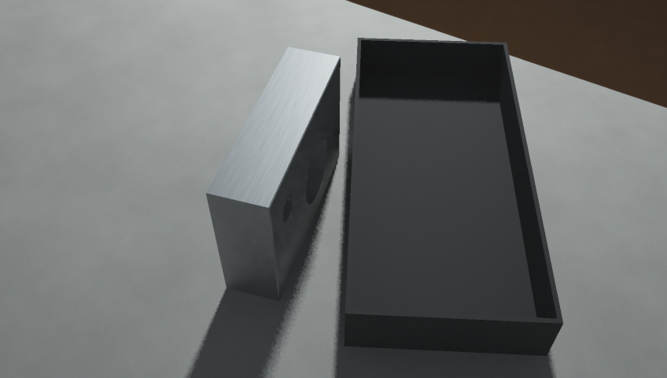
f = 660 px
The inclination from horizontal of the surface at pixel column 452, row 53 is 90°.
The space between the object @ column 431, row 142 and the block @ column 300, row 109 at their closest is 0.8cm.
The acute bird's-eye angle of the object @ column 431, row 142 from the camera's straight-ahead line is 3°.
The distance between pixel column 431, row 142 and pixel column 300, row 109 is 11.1cm.
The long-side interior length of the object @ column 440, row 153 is 19.2cm.
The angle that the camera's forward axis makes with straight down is 41°.
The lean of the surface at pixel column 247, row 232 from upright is 0°.
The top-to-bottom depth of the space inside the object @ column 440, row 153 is 2.7cm.
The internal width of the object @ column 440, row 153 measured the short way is 8.8cm.
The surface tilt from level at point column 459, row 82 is 0°.
